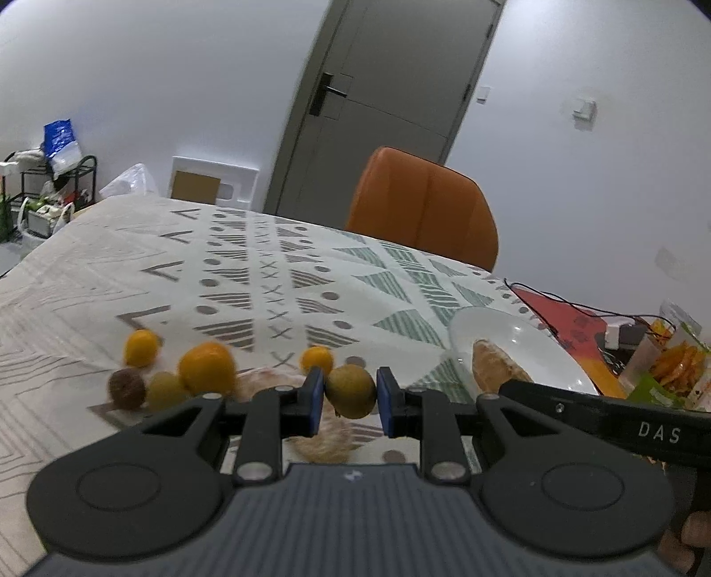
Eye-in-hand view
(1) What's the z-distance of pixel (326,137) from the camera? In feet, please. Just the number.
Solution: 5.0
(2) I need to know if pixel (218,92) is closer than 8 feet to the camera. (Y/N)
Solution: Y.
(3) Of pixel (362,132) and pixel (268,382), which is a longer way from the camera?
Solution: pixel (362,132)
